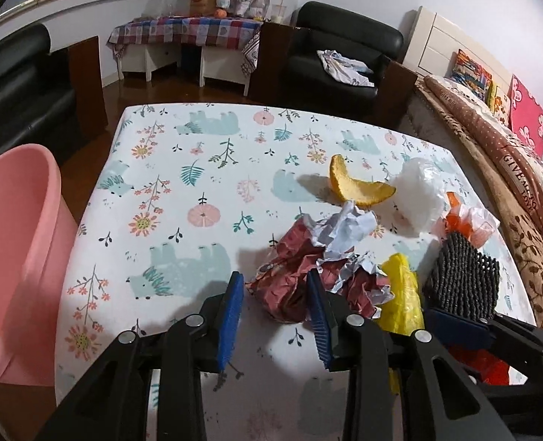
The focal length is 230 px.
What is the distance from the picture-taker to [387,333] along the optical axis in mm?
72

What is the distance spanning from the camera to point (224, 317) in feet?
0.269

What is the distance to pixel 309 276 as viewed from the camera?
0.370ft

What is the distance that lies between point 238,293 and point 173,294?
0.047 m

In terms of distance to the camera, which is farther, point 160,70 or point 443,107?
point 160,70

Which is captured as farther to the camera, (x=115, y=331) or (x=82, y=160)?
(x=82, y=160)

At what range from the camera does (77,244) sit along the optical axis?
0.114 meters

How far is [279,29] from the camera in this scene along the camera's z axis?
3.097ft

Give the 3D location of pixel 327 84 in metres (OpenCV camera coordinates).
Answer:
(0.301, -0.733, 1.071)

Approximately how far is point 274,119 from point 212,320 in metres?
0.228

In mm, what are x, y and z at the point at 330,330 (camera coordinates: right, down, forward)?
(21, 39, 74)

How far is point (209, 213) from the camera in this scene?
16.3 centimetres

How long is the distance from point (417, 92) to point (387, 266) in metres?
1.272

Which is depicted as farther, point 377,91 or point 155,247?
point 377,91

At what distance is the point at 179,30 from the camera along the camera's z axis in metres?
1.053

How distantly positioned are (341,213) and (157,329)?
127mm

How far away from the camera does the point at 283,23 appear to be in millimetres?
995

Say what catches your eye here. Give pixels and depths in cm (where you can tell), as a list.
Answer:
- pink bin (14, 256)
- bed (518, 180)
- floral cloth (183, 180): 17.6 cm
